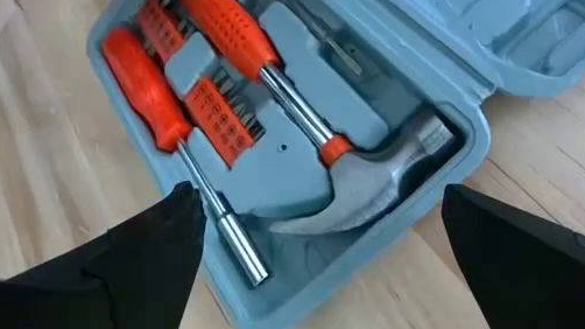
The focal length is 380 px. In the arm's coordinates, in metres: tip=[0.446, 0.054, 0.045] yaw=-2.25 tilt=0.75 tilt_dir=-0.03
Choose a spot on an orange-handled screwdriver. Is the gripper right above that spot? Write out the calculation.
Orange-handled screwdriver: pixel (161, 116)
Where the gripper would land: (368, 206)
Offset right in the image: about -0.103 m
Offset up in the image: about 0.045 m
Image right, in the arm's axes = (cos(yaw), sin(yaw)) = (cos(-2.25), sin(-2.25)) = (-0.628, -0.778)
Image up, in the arm's axes = (-sin(yaw), cos(yaw)) = (0.778, -0.628)
Move = offset right * image right + offset up * image up = -0.103 * (-0.628, -0.778) + 0.045 * (0.778, -0.628) = (0.100, 0.052) m
Target = tip + move = (0.446, 0.054) + (0.100, 0.052) = (0.546, 0.106) m
Length of the move = sqrt(0.100^2 + 0.052^2) = 0.113 m
Lined up (within 0.02 m)? 0.113 >= 0.02, so no
